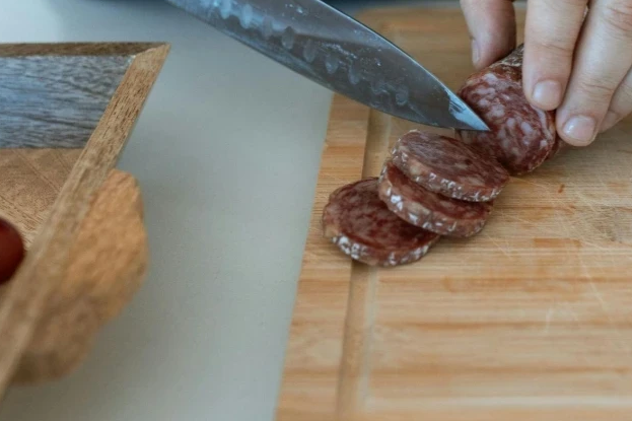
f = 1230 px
The salami log located at (508, 117) is roughly 46 mm across.
Relative to the camera, the knife sits at a depth of 518 mm.
Looking through the camera, the salami log located at (508, 117) is about 500 mm away.
